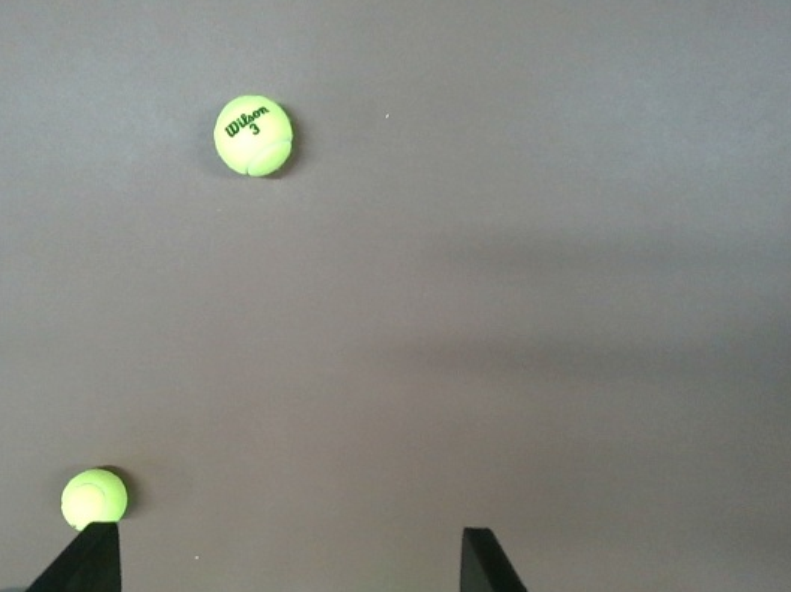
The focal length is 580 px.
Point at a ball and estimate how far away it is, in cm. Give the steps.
Position in the image: (251, 132)
Opposite edges: (253, 96), (253, 175)
Apparent size = 175 - 96 = 79 px
Real size ≈ 6.6 cm
Distance from the camera = focal length × real size / apparent size = 580 × 6.6 / 79 = 48.5 cm
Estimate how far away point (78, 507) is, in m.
0.609
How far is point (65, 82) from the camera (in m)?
0.545
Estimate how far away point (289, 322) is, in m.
0.599
